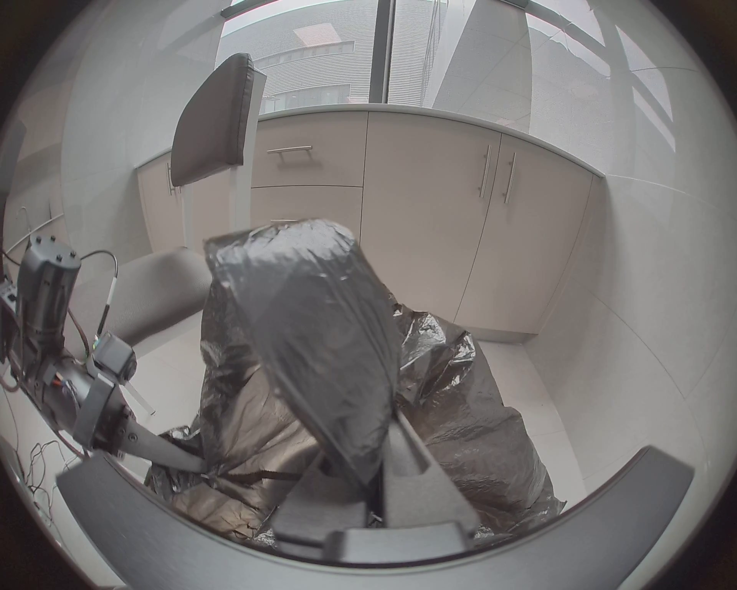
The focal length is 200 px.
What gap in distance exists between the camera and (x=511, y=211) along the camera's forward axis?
1.623 feet

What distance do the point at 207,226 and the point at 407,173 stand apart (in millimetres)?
797

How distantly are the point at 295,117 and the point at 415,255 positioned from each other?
56.8 centimetres

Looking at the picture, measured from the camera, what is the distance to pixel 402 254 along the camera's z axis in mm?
625

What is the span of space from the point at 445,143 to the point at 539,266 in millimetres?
515

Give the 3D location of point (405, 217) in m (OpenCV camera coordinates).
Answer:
(0.112, -0.233, 0.566)

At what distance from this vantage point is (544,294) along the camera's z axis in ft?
1.98

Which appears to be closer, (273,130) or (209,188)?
(273,130)

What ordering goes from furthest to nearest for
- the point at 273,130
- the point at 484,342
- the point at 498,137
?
the point at 484,342, the point at 273,130, the point at 498,137

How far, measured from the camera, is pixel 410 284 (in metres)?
0.68

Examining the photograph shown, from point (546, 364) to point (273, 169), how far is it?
123.0cm

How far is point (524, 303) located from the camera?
0.64m

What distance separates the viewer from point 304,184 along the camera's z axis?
552mm

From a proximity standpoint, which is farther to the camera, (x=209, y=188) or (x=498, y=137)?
(x=209, y=188)

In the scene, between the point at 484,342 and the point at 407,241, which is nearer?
the point at 407,241

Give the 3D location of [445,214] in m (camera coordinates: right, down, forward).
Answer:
(0.228, -0.239, 0.542)

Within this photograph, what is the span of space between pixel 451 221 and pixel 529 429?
713 millimetres

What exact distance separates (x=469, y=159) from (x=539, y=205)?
0.27 metres

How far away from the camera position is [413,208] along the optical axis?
548mm

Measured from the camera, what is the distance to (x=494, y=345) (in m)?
0.79

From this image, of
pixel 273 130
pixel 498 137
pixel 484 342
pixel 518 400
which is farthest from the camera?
pixel 484 342

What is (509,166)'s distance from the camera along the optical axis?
432 millimetres

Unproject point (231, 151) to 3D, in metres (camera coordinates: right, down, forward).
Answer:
(-0.178, -0.188, 0.191)
